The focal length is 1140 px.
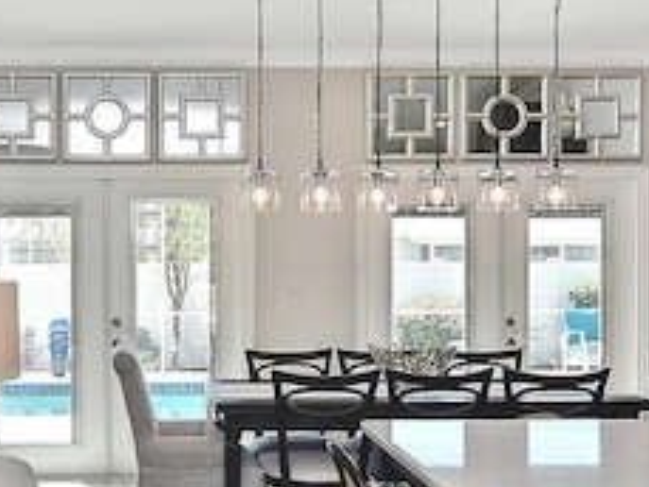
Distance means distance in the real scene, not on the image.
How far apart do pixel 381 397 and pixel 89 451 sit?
275cm

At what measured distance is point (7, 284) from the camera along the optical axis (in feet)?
10.5

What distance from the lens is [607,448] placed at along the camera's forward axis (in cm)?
312

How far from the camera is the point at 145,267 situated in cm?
744

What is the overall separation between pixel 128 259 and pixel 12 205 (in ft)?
2.72

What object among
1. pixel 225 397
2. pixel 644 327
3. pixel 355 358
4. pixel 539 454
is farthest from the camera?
pixel 644 327

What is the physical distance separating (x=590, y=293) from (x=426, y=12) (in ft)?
7.26

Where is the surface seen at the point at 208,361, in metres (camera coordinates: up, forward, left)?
(-0.77, 7.40, 0.76)

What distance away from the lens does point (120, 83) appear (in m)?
7.48

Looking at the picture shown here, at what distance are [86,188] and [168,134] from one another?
25.2 inches

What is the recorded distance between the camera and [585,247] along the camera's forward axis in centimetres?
775

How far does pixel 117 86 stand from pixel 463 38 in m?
2.25

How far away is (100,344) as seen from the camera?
24.2 feet

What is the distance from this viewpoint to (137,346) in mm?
7369

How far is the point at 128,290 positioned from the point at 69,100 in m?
1.29

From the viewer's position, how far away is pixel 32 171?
736 cm

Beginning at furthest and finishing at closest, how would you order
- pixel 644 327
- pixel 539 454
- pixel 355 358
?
1. pixel 644 327
2. pixel 355 358
3. pixel 539 454

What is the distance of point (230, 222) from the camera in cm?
747

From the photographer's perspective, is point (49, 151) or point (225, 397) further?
point (49, 151)

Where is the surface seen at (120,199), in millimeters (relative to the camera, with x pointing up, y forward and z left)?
(283, 7439, 1338)

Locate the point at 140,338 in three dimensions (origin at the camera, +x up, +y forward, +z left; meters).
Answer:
(-0.62, 7.38, 1.21)

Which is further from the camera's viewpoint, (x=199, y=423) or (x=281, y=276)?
(x=281, y=276)

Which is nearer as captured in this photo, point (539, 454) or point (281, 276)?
point (539, 454)
